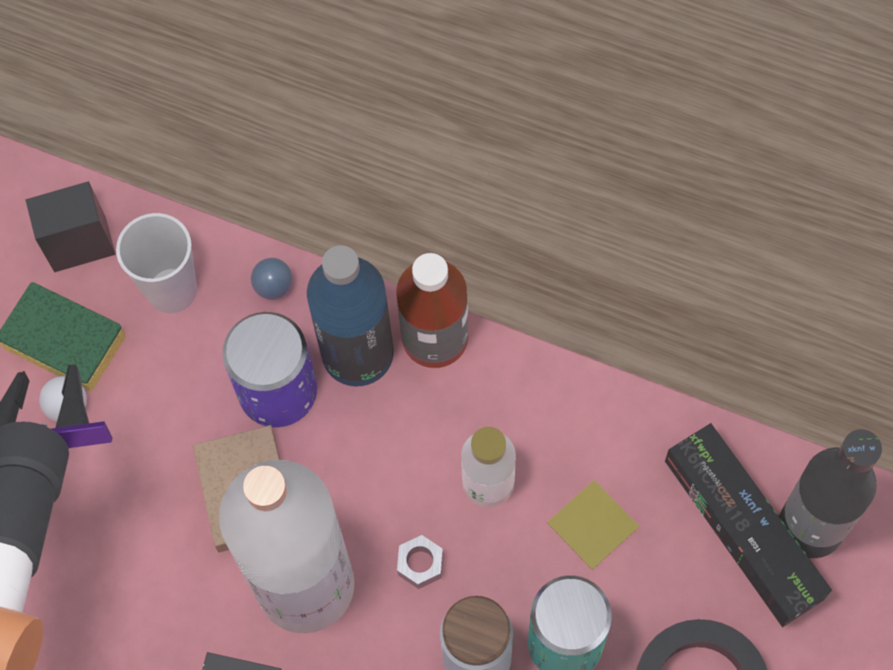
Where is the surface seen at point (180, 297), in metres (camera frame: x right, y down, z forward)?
(-0.247, -0.035, 1.636)

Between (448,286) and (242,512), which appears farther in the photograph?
(448,286)

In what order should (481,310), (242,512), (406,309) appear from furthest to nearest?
(481,310), (406,309), (242,512)

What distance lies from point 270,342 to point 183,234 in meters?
0.143

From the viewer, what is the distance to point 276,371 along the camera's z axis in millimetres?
1530

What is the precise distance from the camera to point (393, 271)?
260.0cm

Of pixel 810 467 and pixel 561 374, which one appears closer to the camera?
pixel 810 467

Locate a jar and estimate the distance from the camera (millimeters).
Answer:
[476, 636], 1428 millimeters

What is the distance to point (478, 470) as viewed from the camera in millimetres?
1513

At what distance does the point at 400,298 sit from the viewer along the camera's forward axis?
1545mm

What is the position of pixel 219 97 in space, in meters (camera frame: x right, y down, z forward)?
(-0.350, -0.366, 2.712)

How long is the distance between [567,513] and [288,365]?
0.286m

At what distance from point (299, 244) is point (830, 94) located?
0.841 m

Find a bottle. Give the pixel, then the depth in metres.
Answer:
(833, 493), 1.425 metres

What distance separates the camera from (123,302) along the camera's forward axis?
167.6cm

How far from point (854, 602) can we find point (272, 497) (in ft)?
1.877

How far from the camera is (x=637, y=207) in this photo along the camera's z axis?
2629mm

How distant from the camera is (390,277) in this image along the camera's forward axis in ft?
8.519

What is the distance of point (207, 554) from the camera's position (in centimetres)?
158.5
